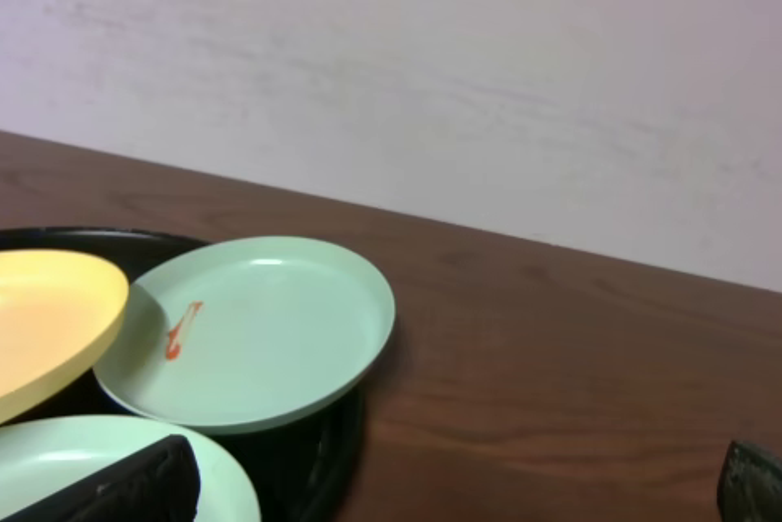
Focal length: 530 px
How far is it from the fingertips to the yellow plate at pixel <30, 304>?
Roughly 14.2 inches.
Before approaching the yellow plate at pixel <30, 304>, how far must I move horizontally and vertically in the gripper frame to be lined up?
Left by 10.7 inches and down by 3.0 inches.
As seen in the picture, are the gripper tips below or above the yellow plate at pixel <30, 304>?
Below.
